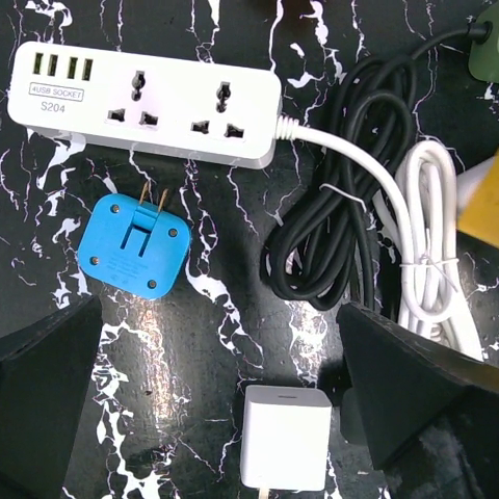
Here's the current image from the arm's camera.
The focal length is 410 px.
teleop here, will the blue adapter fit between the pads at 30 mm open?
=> no
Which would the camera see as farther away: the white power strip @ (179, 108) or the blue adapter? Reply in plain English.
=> In this photo, of the white power strip @ (179, 108) and the blue adapter, the more distant one is the blue adapter.
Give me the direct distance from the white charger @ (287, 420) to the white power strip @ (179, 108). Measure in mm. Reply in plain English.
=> The estimated distance from the white power strip @ (179, 108) to the white charger @ (287, 420) is 198 mm.
